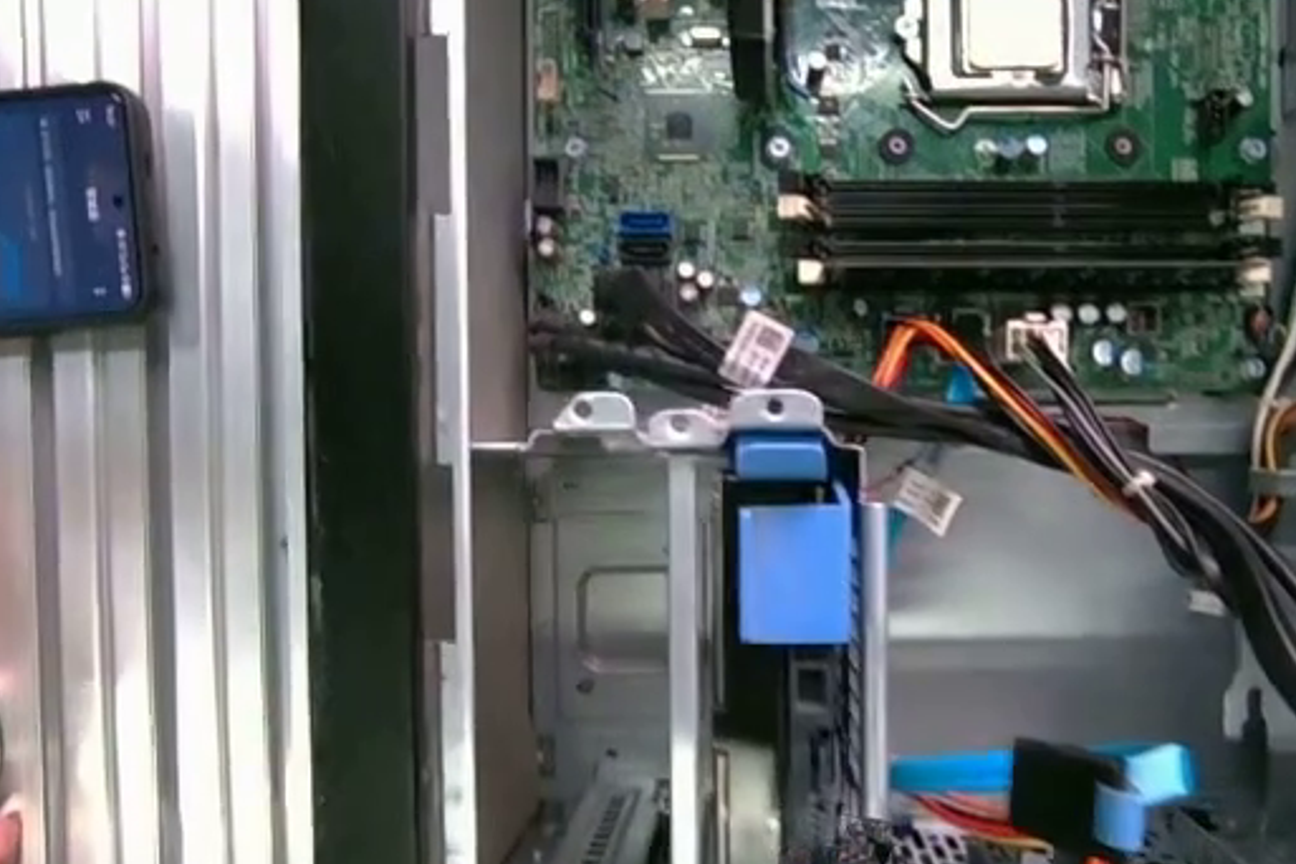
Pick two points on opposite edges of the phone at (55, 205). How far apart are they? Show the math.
Physical size ≈ 8.0 cm
Opposite edges: (52, 85), (60, 328)
Apparent size = √((60 - 52)² + (328 - 85)²) = 243 px
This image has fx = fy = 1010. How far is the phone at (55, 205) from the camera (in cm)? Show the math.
Depth = focal length · physical size / apparent size = 1010 · 8.0 / 243 = 33.3 cm
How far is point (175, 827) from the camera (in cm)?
35.1
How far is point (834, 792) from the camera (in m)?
0.199
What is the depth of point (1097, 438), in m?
0.278
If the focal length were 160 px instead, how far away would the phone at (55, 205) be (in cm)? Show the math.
Depth = focal length · physical size / apparent size = 160 · 8.0 / 243 = 5.3 cm
